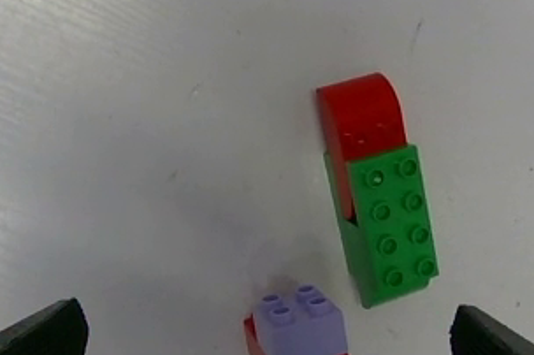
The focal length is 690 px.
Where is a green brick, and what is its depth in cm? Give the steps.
Pixel: (387, 239)
Endpoints: (372, 157), (397, 296)
Size in pixels = √((397 − 372)² + (296 − 157)²) = 141 px
True size ≈ 6.7 cm
Distance = focal length × true size ÷ size in pixels = 690 × 6.7 ÷ 141 = 32.8 cm
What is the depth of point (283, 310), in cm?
28.8
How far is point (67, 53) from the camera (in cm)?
28.7
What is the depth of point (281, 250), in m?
0.337
